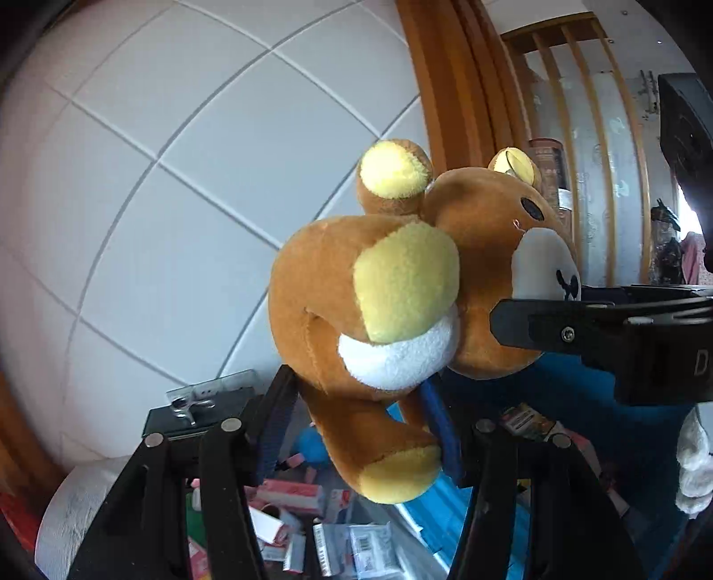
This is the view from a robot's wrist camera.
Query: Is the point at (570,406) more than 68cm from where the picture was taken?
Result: no
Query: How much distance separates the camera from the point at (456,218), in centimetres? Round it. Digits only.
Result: 9
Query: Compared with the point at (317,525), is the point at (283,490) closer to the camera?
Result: no
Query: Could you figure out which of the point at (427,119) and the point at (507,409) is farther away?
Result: point at (427,119)
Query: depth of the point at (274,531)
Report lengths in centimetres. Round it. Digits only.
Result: 27
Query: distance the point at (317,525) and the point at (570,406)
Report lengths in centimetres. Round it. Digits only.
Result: 52
